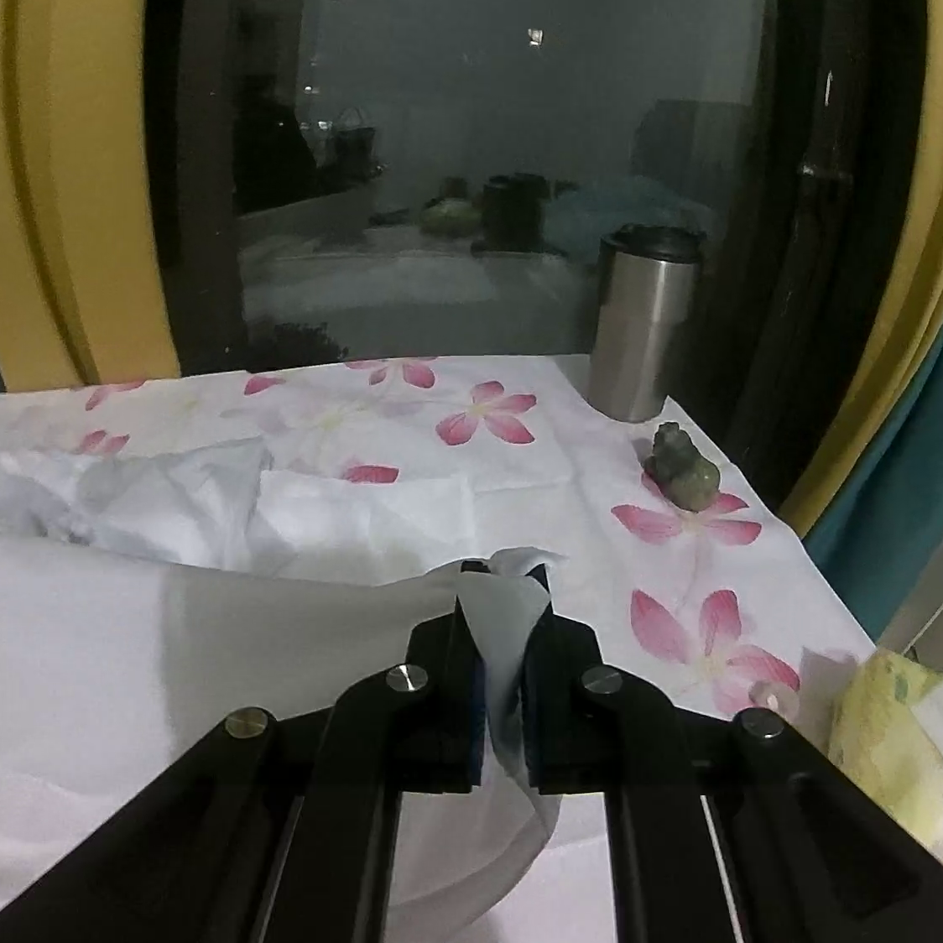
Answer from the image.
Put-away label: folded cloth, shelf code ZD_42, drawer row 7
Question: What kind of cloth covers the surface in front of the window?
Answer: It is a white cloth printed with pink flowers.

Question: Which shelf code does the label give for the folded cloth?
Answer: ZD_42

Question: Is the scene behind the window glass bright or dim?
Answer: Dim

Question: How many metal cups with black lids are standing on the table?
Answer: One

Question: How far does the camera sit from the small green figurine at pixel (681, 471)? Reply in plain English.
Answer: The picture puts the small green figurine at pixel (681, 471) at a depth of 33.8 cm.

